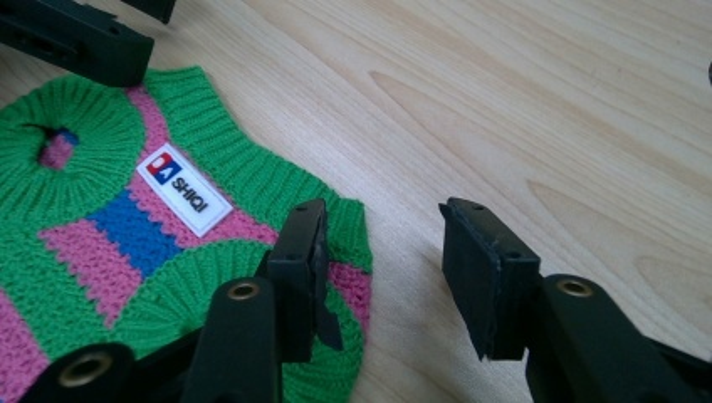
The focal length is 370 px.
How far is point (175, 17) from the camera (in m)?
0.175
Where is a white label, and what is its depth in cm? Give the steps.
Location: (192, 197)
Edge pixels: (168, 204), (199, 173)
Size in the image = √((199 − 168)² + (204 − 173)²) = 44 px
True size ≈ 1.4 cm
Distance from the camera = focal length × true size / size in the image = 370 × 1.4 / 44 = 11.8 cm
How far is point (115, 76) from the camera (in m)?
0.131
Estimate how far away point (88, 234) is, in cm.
11.6
